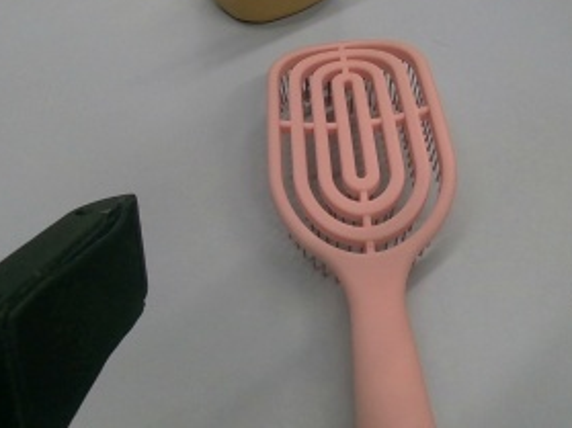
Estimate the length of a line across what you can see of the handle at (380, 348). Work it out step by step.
Actual span: about 2.1 cm
Endpoints: (353, 351), (415, 346)
Span in the image = sqrt((415 - 353)^2 + (351 - 346)^2) = 62 px
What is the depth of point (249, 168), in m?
0.212
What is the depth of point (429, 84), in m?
0.197
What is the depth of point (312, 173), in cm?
18.2
